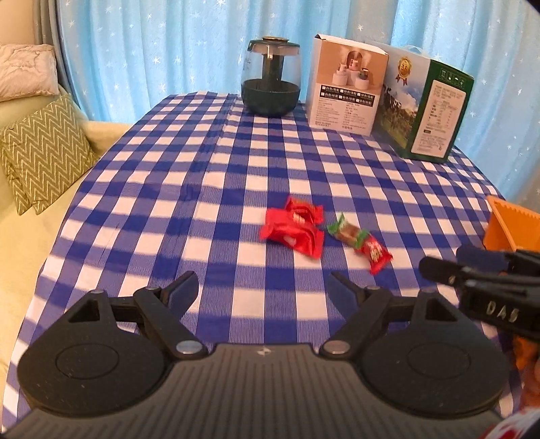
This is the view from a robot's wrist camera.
Input: whats closer to the camera the white box seen at [344, 88] or the green box seen at [429, 111]
Output: the green box
Input: Has the point at [405, 191] got more than 22 cm of space between it and the camera?
Output: yes
Input: In this photo, does the small red candy seen at [375, 253] lie less than 44 cm from the point the shot was taken from?
Output: yes
Input: How far back from the lens is the green-ended candy seen at [347, 231]?
Output: 26.5 cm
Input: What's farther from the viewpoint: the point at [247, 287] or the point at [203, 29]?
Output: the point at [203, 29]
Input: How far is the point at [387, 246] from where the picture was taken?
Output: 26.7 cm
Input: camera to the point at [321, 395] distance pls
Output: 4.3 cm
